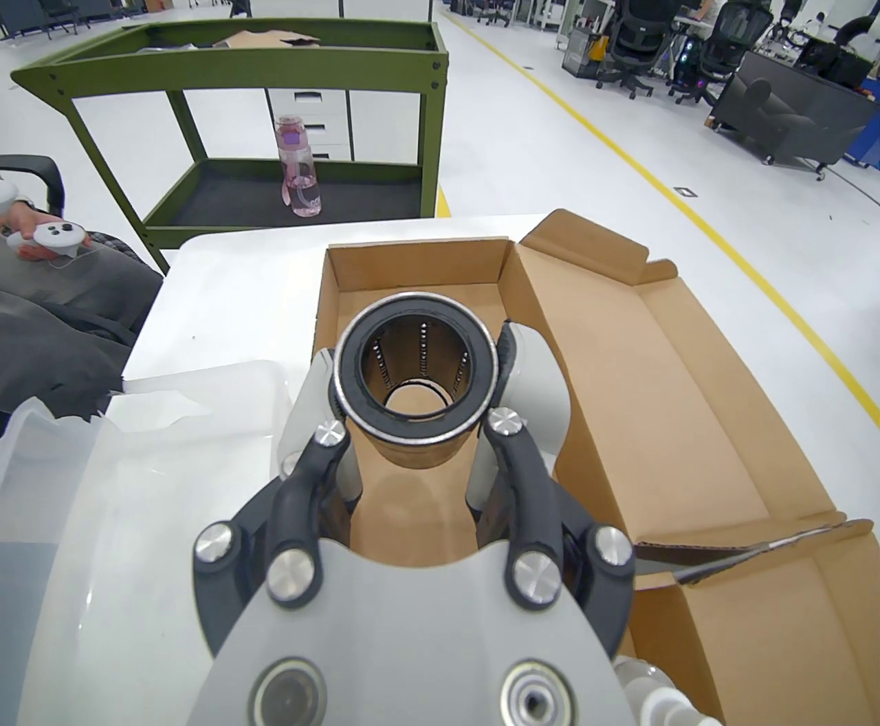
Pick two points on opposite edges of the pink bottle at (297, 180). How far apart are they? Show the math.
Real size ≈ 22.1 cm
Edge pixels: (287, 115), (304, 217)
Size in the image = √((304 − 287)² + (217 − 115)²) = 103 px
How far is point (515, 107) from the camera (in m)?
2.506
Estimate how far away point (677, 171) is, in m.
2.031
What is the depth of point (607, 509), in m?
0.221
